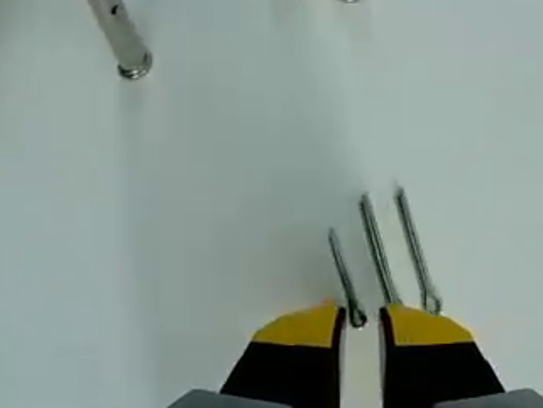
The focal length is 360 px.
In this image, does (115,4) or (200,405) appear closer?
(200,405)

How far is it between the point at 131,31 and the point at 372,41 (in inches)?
4.60

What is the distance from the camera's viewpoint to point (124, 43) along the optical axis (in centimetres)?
13.6

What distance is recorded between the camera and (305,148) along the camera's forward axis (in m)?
0.148

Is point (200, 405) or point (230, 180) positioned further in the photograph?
point (230, 180)

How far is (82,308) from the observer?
0.134m

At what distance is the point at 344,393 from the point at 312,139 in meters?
0.104

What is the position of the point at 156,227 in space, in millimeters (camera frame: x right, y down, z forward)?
(-47, 11, 141)

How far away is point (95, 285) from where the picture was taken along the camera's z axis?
13.6 cm

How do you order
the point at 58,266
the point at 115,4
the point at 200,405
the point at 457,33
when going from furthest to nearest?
the point at 457,33 > the point at 58,266 > the point at 115,4 > the point at 200,405

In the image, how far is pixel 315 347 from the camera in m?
0.090

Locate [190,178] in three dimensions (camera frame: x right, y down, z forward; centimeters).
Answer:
(-3.4, -1.0, 14.6)

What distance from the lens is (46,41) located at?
0.555ft

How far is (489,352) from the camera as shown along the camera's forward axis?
122mm

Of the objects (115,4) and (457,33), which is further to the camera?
(457,33)

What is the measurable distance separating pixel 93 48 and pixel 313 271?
6.25 inches

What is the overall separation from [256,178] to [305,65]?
0.195 feet

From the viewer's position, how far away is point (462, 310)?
0.128 m

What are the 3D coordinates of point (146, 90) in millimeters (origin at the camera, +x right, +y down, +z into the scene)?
(-61, -51, 157)

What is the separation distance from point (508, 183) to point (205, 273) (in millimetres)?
139

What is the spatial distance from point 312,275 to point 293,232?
0.059ft

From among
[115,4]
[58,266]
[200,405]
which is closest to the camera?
[200,405]

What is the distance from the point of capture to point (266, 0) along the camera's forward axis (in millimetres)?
169
